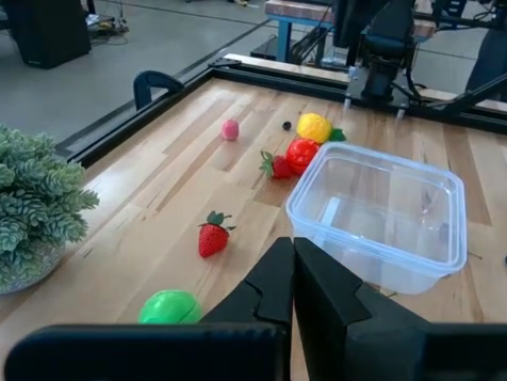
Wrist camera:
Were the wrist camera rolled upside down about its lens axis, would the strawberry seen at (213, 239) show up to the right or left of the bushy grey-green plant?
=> left
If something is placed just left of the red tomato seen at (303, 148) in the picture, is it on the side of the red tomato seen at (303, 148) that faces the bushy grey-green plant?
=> yes
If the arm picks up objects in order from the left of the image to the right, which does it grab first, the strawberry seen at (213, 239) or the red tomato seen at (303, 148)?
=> the strawberry
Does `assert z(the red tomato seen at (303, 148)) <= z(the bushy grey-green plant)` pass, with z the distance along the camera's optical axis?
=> no
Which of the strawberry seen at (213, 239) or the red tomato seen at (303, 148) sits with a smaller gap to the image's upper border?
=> the red tomato
